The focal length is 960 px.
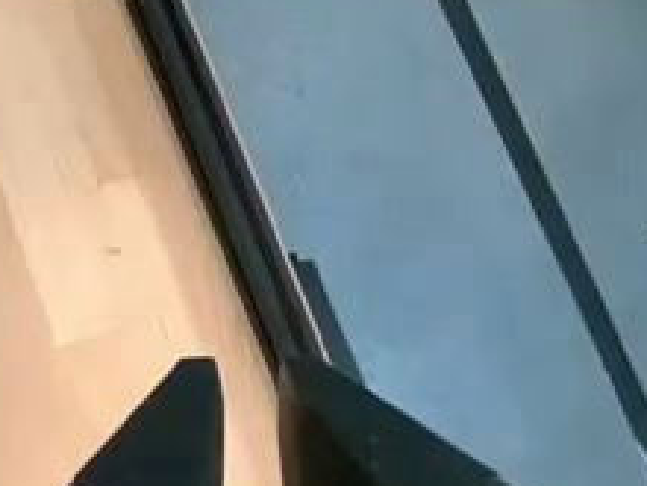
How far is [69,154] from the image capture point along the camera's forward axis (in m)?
0.442

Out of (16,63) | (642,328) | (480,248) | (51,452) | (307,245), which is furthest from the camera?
(642,328)

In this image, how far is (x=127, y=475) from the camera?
0.074m

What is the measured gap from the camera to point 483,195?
2004mm

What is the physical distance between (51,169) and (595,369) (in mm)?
1767

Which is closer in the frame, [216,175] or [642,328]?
[216,175]

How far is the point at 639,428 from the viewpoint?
207.1 cm

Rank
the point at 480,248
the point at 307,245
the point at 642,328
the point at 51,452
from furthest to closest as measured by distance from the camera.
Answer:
the point at 642,328 → the point at 480,248 → the point at 307,245 → the point at 51,452

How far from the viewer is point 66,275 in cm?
42.4

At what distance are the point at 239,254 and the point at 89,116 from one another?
3.92 inches

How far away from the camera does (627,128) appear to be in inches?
92.32

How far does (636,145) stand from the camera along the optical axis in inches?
92.21

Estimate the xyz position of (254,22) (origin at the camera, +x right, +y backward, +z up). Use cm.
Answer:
(-13.3, -177.2, 40.6)

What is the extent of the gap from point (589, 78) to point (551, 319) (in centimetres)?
62.0

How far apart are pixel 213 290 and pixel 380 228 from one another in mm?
1357

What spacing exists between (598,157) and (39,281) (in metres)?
1.979

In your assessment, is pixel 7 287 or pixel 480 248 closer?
pixel 7 287

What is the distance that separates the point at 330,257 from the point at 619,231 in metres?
0.792

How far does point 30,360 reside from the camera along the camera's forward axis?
1.320ft

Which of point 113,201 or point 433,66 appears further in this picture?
point 433,66

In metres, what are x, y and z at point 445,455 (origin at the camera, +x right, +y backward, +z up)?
(0.010, -0.082, -0.018)

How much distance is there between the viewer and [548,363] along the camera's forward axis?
1.973 meters

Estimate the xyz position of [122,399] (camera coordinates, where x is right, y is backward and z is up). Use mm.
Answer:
(-91, -422, -70)
